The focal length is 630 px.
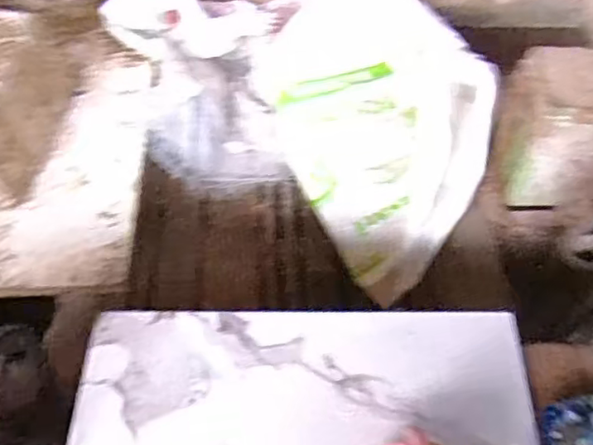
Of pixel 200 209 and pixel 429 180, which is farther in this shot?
pixel 200 209

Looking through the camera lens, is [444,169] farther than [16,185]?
No

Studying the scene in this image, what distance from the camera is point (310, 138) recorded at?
4.200ft

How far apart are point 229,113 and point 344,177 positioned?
1.272ft

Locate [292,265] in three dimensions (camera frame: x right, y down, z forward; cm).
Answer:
(-0.6, 8.8, 128.5)

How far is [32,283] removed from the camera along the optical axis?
1049mm

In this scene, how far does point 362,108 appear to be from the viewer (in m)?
1.298

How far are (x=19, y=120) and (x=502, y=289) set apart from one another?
0.907m

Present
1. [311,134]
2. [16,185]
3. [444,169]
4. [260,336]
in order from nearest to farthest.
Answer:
[260,336] < [444,169] < [16,185] < [311,134]

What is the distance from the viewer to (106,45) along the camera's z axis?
56.29 inches

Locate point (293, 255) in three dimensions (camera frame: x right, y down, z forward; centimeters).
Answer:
(-0.5, 6.8, 129.1)

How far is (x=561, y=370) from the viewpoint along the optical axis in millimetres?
713

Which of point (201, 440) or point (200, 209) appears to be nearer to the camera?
point (201, 440)

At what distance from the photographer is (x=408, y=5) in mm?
1428

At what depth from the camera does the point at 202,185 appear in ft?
4.443

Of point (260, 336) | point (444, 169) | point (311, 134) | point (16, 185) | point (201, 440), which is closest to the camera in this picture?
point (201, 440)

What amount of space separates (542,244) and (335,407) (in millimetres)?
574

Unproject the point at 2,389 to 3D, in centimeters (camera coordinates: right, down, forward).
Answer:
(-29.8, 17.0, 66.0)

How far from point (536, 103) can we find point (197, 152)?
0.701 meters

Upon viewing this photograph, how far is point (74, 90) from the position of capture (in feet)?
4.306

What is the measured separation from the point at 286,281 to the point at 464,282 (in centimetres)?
36.3

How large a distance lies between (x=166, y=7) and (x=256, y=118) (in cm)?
30.6

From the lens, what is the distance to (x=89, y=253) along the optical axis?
3.542ft
